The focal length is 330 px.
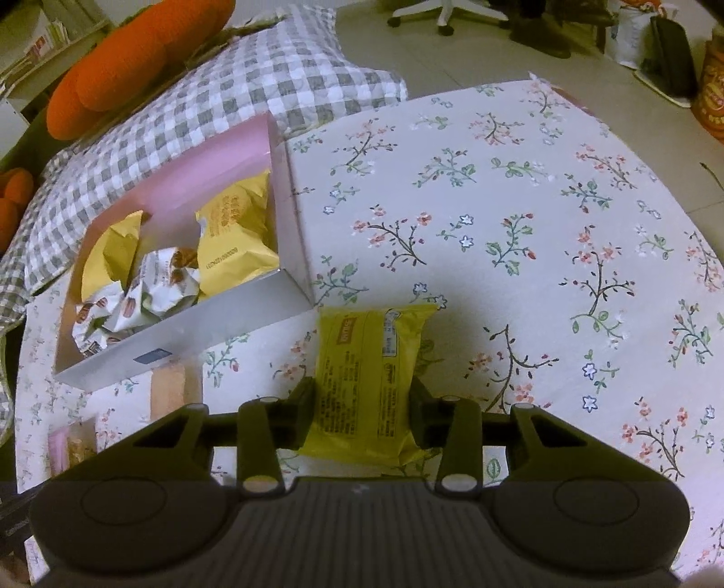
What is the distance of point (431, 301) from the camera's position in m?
0.190

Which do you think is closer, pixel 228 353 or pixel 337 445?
pixel 337 445

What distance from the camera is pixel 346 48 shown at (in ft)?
3.772

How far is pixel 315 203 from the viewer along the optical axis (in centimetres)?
24.9

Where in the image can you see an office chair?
[444, 14]

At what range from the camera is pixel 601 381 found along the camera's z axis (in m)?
0.144

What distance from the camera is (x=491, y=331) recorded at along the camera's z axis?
173 millimetres

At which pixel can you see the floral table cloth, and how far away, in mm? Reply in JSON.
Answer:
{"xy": [543, 225], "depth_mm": 195}

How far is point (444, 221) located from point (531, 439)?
0.563 ft

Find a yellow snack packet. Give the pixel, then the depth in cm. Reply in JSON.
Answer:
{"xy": [369, 367], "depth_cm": 12.8}

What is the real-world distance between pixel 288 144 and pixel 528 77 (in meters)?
0.976

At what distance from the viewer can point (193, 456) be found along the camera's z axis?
0.206 ft

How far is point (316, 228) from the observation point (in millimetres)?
237

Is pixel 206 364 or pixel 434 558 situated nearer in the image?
pixel 434 558

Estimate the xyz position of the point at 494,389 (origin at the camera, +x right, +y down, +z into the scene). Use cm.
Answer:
(6.9, 4.2, 15.9)

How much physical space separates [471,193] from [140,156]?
34.6cm

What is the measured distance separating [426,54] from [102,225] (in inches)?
47.66

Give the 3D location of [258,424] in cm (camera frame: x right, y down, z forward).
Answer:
(-2.6, 3.0, 7.9)

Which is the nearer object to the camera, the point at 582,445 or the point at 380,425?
the point at 582,445

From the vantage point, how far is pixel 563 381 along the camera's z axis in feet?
0.494
